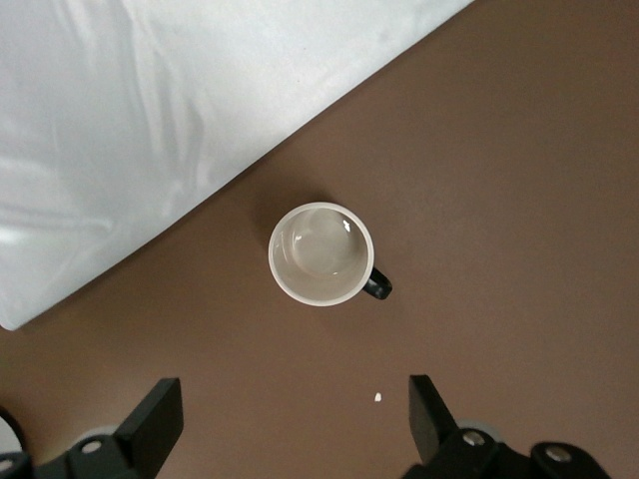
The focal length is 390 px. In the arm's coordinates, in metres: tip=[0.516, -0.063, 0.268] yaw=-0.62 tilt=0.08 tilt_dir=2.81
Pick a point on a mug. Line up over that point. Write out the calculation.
Mug: at (320, 244)
Going straight down, the gripper lands at: (329, 260)
Gap right in the image ≈ -0.009 m
Gap up in the image ≈ 0.017 m
Image right, in the arm's axes = (cos(yaw), sin(yaw)) = (cos(-0.62), sin(-0.62)) = (0.814, -0.581)
Image up, in the arm's axes = (-sin(yaw), cos(yaw)) = (0.581, 0.814)
Move = gap right · image right + gap up · image up = -0.009 · (0.814, -0.581) + 0.017 · (0.581, 0.814) = (0.003, 0.019) m
Goal = tip + move = (0.516, -0.063) + (0.003, 0.019) = (0.519, -0.044) m
Length of the move = √(0.003² + 0.019²) = 0.019 m
Already lined up (within 0.02 m)? 0.019 < 0.02, so yes
